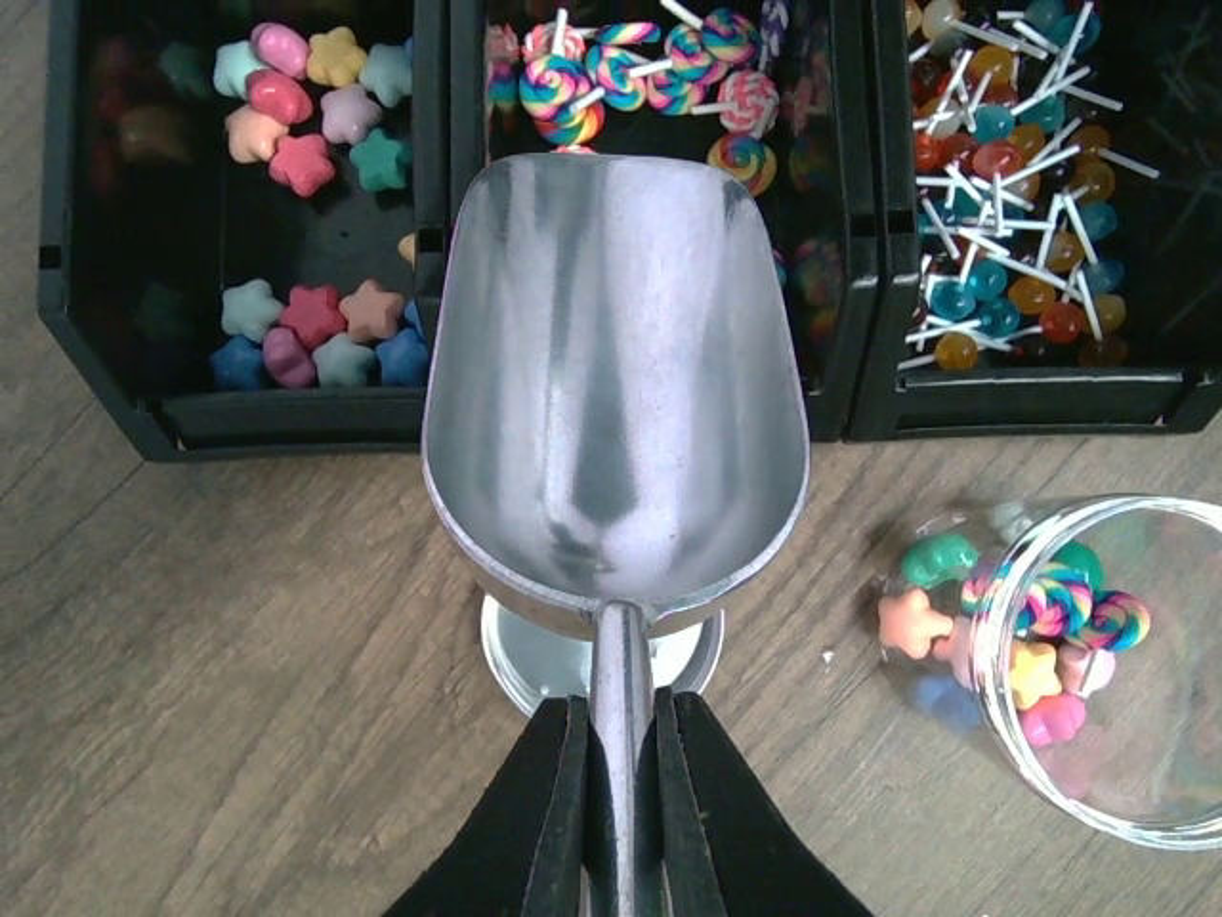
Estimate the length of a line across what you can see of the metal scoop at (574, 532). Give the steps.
Physical size ≈ 4.6 cm
Opposite edges: (443, 522), (780, 548)
Size in the image = sqrt((780 - 443)^2 + (548 - 522)^2) = 338 px
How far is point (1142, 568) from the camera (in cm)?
27.6
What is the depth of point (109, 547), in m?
0.289
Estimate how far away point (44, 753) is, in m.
0.283
